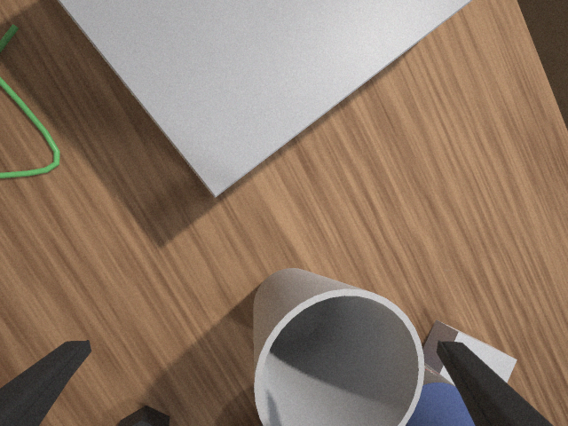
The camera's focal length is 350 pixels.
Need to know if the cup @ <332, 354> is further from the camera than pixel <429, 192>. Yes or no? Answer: no
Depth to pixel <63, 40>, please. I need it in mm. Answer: It's about 220 mm away.
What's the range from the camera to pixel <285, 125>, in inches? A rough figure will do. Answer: Maybe 7 in.
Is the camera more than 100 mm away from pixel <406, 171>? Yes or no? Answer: yes
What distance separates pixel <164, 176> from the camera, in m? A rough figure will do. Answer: Roughly 0.24 m.
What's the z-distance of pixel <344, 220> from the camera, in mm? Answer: Around 262 mm.
